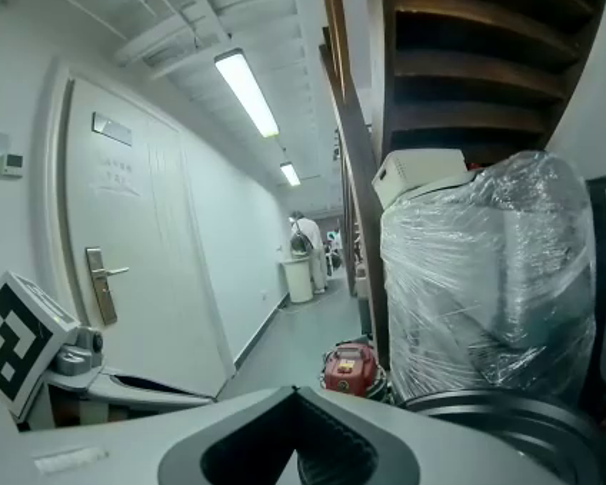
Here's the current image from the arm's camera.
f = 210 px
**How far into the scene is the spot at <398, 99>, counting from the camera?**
97.1 cm

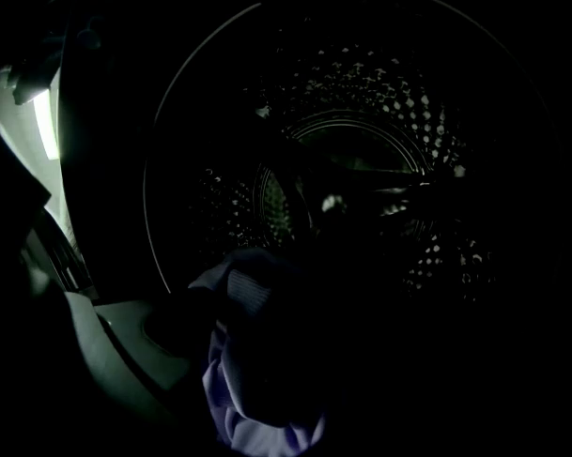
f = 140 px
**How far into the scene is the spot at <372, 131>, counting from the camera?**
29.0 cm

